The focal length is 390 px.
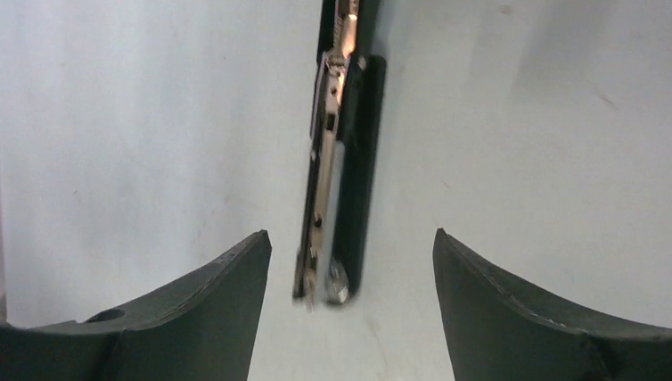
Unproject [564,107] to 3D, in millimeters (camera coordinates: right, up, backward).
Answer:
(102, 37, -166)

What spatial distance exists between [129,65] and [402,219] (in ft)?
0.837

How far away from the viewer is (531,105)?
17.3 cm

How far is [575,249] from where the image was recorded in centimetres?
17.2

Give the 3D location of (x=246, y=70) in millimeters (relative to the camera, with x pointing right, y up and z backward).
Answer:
(-58, 79, -256)

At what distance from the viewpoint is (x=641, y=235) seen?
0.158 m

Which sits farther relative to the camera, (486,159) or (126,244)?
(126,244)

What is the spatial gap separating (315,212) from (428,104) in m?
0.082

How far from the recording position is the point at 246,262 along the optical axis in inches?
4.54

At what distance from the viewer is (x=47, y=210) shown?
1.396ft

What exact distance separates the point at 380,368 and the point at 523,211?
132 mm

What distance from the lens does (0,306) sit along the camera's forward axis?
57.2cm

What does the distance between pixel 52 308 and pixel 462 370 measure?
514 millimetres

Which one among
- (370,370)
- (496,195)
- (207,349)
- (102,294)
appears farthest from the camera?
(102,294)

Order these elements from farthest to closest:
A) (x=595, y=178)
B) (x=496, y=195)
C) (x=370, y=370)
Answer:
(x=370, y=370) > (x=496, y=195) > (x=595, y=178)

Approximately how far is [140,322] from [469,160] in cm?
16.4

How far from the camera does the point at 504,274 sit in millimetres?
98

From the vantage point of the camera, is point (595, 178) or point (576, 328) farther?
point (595, 178)

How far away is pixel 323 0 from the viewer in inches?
7.46

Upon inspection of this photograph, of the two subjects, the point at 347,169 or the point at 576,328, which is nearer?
the point at 576,328

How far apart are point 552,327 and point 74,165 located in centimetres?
43.5

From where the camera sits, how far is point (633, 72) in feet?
0.497

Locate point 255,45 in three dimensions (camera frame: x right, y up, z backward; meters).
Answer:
(-0.051, 0.092, -0.248)
